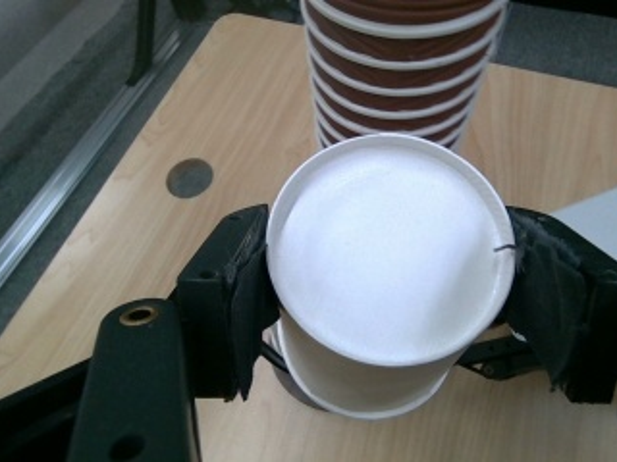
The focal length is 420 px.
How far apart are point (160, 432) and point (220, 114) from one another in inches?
18.36

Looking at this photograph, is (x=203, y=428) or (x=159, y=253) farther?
(x=159, y=253)

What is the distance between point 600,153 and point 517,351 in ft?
0.924

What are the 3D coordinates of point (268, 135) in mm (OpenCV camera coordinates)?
(-42, -104, 461)

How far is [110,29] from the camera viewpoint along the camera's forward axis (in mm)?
1598

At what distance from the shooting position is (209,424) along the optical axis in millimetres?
337

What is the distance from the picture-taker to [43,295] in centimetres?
40.7

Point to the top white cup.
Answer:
[388,260]

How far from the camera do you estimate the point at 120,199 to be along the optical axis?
0.446 metres

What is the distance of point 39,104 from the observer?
1467 millimetres

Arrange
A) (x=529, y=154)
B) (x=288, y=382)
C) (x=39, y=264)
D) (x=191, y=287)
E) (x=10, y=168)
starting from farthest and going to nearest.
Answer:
(x=10, y=168) > (x=39, y=264) > (x=529, y=154) > (x=288, y=382) > (x=191, y=287)

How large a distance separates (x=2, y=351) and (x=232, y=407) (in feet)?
0.704

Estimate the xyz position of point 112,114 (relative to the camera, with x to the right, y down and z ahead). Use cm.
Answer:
(-61.8, -37.1, 138.2)

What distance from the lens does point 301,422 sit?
0.328 metres

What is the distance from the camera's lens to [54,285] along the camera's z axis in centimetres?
41.0

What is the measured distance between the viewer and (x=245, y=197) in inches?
16.89

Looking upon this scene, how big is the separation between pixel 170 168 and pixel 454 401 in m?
0.355

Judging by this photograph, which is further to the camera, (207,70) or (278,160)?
(207,70)
